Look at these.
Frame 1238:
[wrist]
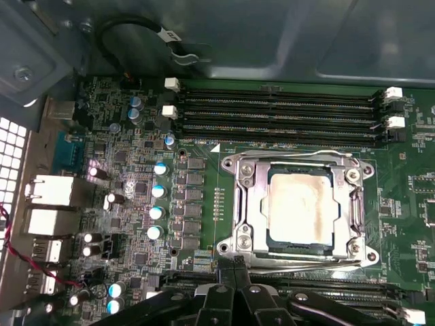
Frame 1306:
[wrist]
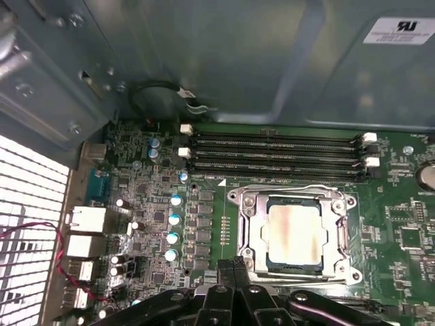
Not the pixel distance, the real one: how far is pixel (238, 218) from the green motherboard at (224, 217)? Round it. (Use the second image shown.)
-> 1 cm
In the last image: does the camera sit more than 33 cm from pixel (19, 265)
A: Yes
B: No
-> B
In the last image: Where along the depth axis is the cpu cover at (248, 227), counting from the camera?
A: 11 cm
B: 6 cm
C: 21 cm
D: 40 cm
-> C
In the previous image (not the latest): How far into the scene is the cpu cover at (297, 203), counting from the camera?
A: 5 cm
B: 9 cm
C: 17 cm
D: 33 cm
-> C
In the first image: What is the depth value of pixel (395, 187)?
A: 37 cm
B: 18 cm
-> B
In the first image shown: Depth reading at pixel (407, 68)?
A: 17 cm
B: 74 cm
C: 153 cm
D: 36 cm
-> A
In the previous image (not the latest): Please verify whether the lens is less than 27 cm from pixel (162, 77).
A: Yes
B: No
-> A
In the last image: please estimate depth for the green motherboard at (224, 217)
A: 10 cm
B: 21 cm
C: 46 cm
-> B
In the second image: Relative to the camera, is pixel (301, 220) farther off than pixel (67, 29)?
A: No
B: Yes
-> B
